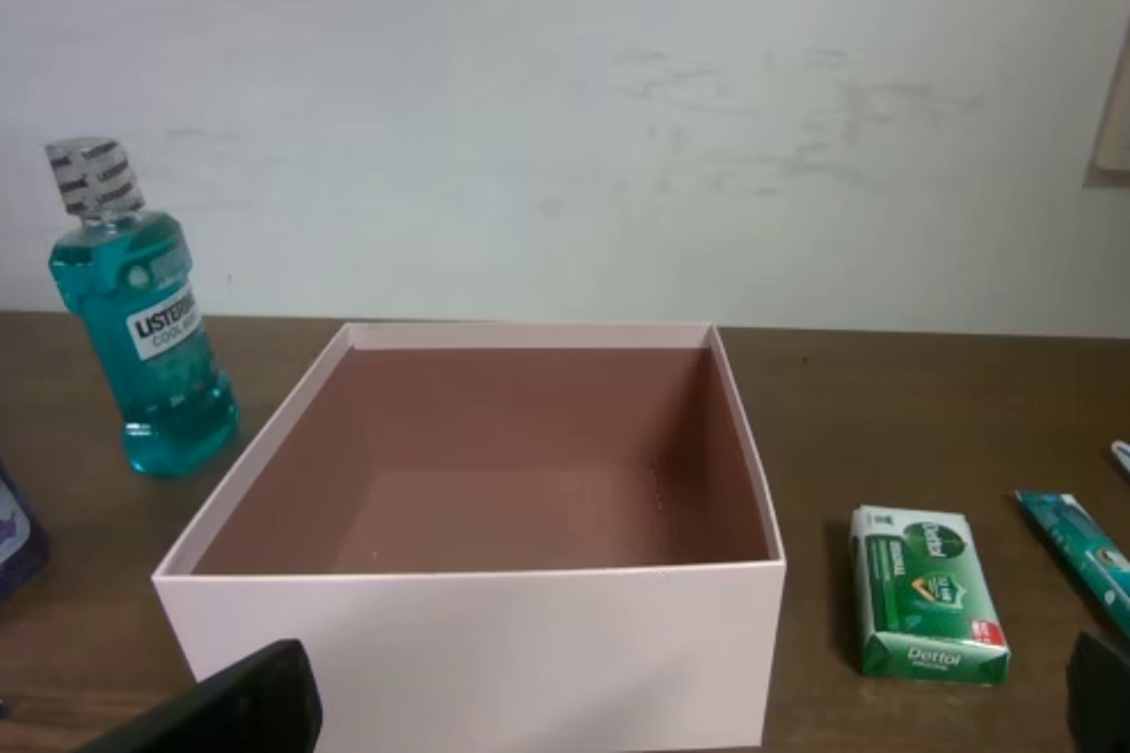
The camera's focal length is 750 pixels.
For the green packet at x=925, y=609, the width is 5.5 cm.
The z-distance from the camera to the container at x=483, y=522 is 39.2 cm.
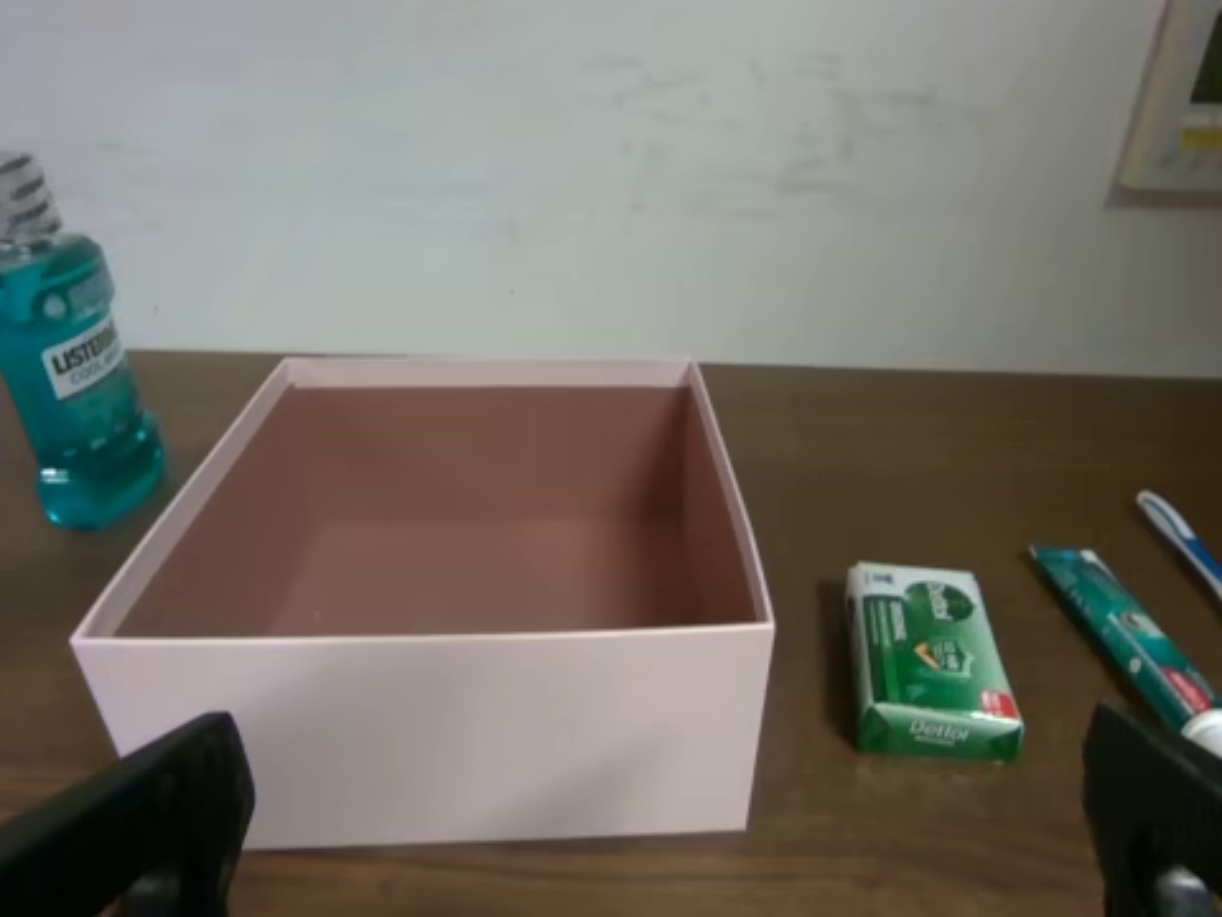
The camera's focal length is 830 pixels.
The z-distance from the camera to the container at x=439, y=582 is 39.2 cm.
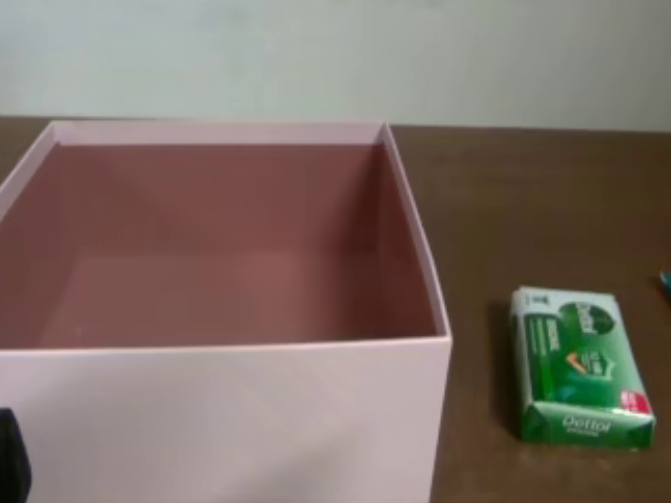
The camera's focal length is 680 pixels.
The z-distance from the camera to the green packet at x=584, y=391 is 30.3 cm.
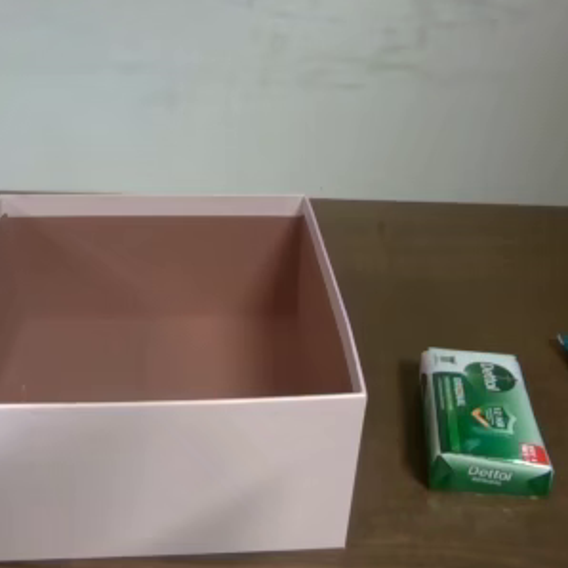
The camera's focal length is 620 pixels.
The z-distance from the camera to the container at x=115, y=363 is 39.0 cm.
